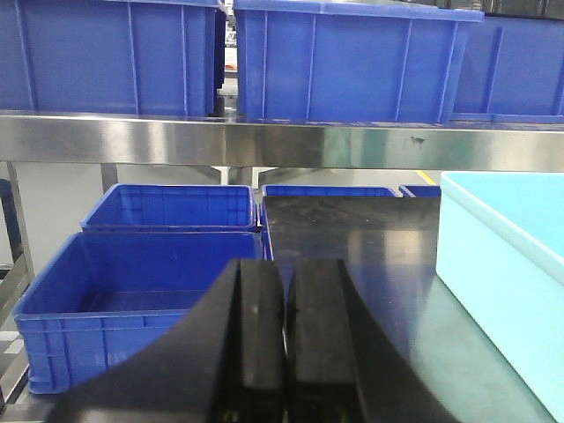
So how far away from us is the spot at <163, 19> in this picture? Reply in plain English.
From the lens, the spot at <163, 19> is about 22 in away.
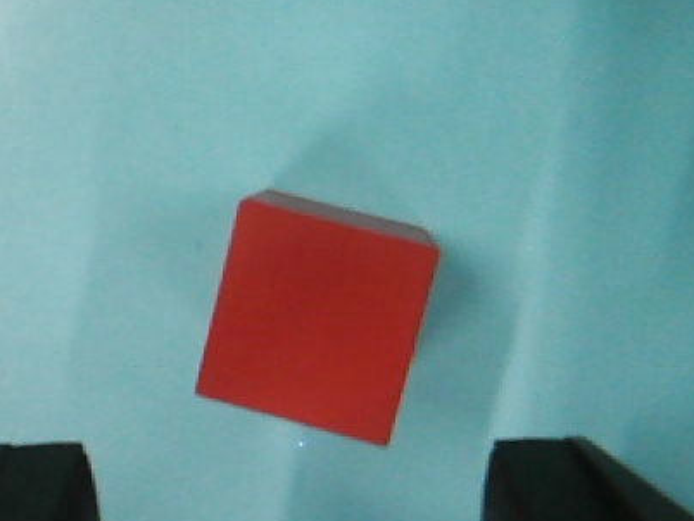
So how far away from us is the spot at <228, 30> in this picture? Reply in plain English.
From the lens, the spot at <228, 30> is about 7 in away.
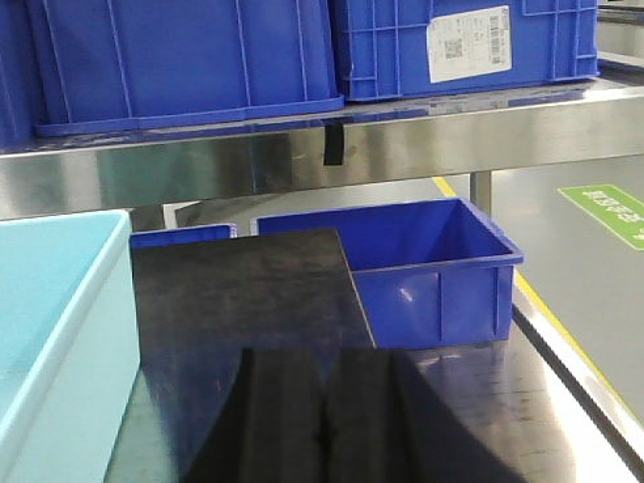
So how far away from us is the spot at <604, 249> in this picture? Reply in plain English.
From the lens, the spot at <604, 249> is about 107 in away.
